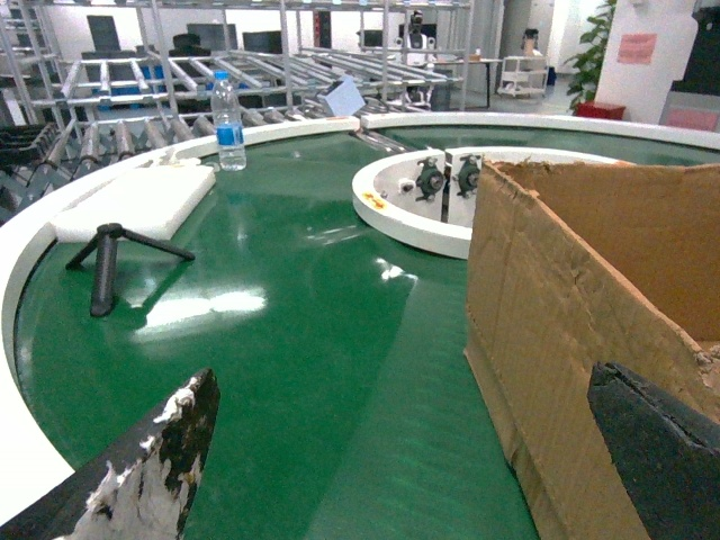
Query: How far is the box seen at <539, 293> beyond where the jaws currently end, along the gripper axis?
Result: 15.6 centimetres
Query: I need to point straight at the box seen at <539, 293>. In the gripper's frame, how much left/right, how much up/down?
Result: 9.3 centimetres to the right, 7.4 centimetres down
